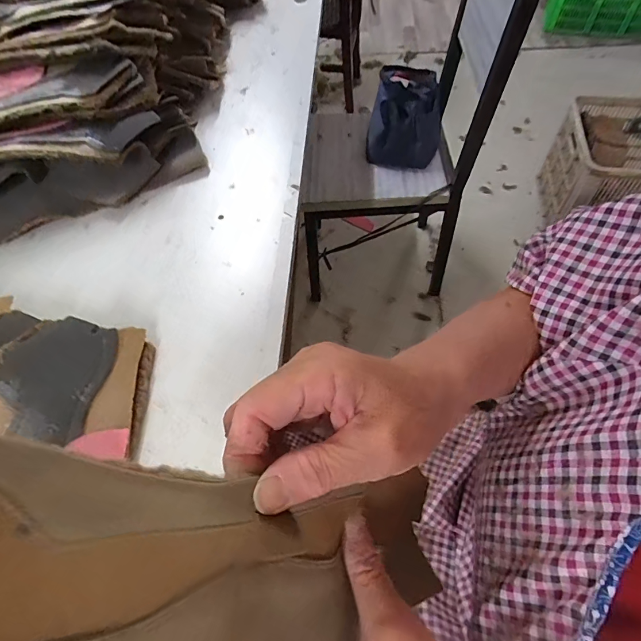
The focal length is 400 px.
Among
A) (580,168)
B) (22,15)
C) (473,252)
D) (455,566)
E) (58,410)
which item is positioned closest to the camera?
(58,410)

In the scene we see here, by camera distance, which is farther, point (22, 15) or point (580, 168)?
point (580, 168)

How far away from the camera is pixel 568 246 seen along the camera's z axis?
0.295 m

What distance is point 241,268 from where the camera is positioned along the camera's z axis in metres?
0.480

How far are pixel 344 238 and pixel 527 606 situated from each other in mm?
1312

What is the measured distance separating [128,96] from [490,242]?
46.97 inches

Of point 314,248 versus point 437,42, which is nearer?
point 314,248

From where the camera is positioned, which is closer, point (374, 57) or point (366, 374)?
point (366, 374)

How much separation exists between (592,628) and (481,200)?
150.6cm

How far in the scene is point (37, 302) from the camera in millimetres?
465

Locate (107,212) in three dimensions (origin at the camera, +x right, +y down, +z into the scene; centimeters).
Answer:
(-28.9, -14.7, 53.5)

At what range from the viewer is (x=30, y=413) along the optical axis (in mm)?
334

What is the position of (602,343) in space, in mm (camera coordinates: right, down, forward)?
(171, 14, 243)

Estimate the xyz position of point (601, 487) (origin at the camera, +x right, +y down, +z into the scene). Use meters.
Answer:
(0.151, 0.090, 0.216)

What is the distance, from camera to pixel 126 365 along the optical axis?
39.0cm

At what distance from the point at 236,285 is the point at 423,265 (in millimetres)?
990

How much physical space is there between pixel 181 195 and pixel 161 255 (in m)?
0.108

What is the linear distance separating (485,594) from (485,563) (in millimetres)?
18

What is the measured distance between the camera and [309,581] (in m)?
0.198

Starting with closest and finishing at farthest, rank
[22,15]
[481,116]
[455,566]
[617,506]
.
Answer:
[617,506] → [455,566] → [22,15] → [481,116]

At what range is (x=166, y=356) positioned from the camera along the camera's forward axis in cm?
41.7

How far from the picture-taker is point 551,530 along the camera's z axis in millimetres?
235

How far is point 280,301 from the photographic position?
0.450 metres
